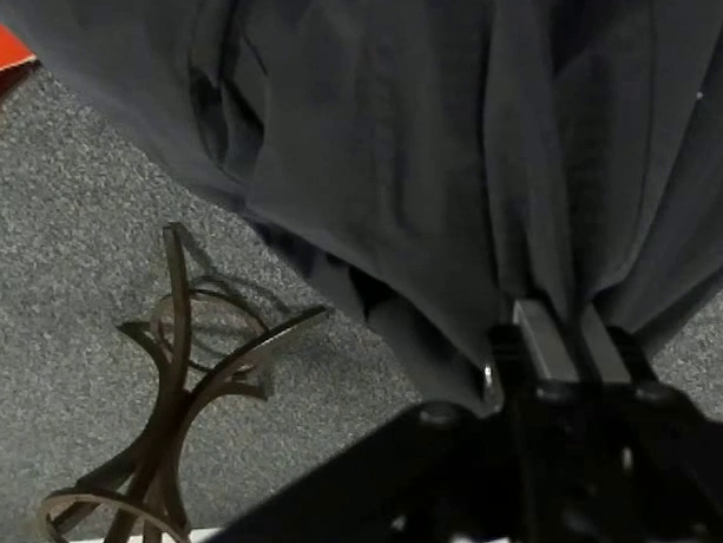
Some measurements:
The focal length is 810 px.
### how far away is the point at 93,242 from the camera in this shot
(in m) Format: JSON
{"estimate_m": 1.78}

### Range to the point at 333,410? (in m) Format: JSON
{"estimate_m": 2.01}

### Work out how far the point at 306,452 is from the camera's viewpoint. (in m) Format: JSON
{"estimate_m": 2.15}

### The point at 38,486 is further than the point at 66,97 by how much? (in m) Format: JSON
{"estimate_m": 1.01}

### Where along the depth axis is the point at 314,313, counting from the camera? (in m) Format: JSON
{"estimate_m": 1.75}

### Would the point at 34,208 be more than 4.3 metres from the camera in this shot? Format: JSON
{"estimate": false}

